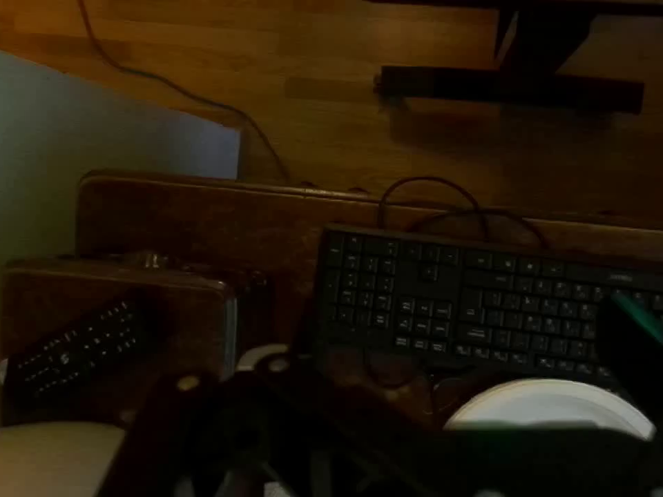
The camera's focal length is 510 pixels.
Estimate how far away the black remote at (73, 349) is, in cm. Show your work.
True size ≈ 4.9 cm
Edges: (61, 328), (89, 379)
Size in pixels = √((89 - 61)² + (379 - 328)²) = 58 px
Distance from the camera = focal length × true size / size in pixels = 510 × 4.9 / 58 = 43.1 cm
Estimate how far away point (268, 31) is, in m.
1.35
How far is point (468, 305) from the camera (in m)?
0.50
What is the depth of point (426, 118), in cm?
129.7
